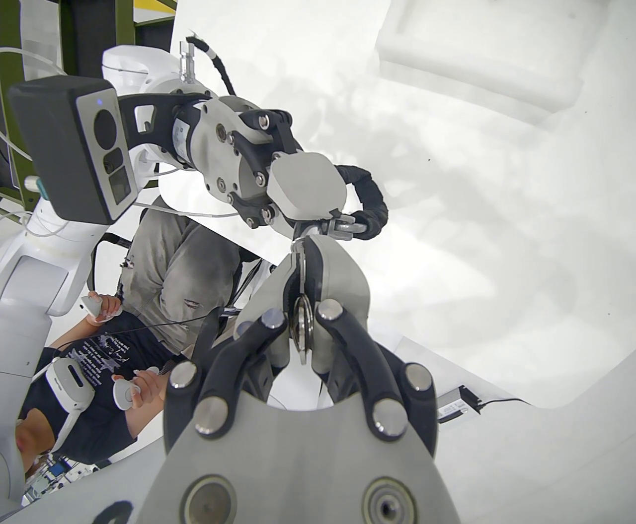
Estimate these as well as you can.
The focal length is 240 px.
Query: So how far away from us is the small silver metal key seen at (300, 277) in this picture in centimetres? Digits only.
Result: 11.3
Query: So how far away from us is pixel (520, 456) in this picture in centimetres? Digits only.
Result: 116.8
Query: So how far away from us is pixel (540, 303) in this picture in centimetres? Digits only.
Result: 35.6
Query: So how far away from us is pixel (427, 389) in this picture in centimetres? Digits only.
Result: 6.9
